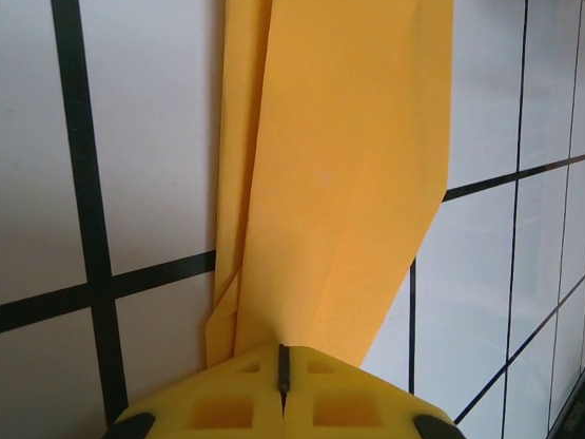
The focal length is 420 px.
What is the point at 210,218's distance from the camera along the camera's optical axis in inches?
3.16

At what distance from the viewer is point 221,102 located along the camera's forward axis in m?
0.08

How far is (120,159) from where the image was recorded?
0.07m

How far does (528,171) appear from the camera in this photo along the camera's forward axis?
21.7cm

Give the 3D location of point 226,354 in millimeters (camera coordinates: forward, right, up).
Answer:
(85, -14, -28)

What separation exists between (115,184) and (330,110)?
5.1 cm

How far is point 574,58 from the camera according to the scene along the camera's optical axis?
260 millimetres

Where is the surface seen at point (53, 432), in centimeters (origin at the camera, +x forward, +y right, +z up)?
(6.3, -3.7, -3.3)

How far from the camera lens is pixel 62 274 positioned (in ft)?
0.20

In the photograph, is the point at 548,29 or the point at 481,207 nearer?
the point at 481,207

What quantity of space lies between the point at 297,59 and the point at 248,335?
0.191 feet

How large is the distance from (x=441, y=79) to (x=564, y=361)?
0.29 metres

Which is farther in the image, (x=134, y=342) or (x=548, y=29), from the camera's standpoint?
(x=548, y=29)

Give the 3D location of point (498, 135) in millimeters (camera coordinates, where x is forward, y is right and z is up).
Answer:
(181, 88, 36)

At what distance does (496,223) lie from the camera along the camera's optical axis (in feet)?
0.63

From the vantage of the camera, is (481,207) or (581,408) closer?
(481,207)

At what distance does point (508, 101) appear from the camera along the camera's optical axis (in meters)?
0.19

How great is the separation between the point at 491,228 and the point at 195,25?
6.32 inches

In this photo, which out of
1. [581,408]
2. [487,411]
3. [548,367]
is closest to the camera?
[487,411]

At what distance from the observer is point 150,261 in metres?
0.07

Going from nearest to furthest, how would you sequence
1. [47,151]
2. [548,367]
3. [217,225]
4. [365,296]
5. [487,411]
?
[47,151] → [217,225] → [365,296] → [487,411] → [548,367]

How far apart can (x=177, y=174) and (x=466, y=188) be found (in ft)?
0.41

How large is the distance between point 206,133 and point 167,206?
0.02 meters
